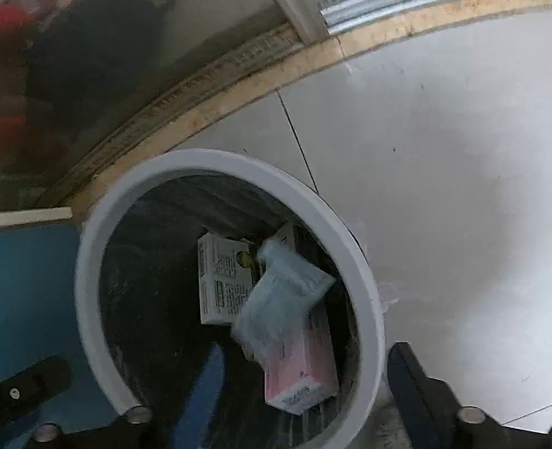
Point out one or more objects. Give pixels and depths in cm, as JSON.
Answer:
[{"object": "pale tiled floor", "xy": [526, 219], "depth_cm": 33.7}]

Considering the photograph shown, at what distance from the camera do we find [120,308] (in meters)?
0.28

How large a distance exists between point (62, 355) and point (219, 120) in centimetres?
40.2

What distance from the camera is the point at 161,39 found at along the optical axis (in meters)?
0.36

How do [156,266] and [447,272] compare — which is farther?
[447,272]

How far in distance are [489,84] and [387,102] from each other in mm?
146

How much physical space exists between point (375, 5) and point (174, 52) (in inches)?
11.08

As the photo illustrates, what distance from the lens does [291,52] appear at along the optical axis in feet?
1.43

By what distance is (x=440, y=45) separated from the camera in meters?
0.37

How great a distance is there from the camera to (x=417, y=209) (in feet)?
1.27

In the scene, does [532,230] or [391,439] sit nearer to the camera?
[532,230]

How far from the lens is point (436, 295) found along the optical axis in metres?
0.38

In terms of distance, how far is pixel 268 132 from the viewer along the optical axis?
45.4 centimetres

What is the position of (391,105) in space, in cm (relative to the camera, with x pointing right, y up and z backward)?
(14.5, 15.6, -39.4)

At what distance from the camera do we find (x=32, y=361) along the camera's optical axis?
31.5 centimetres

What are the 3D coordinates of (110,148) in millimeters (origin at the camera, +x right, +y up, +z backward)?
(-295, 141, -537)

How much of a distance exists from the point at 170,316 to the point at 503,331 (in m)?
0.41
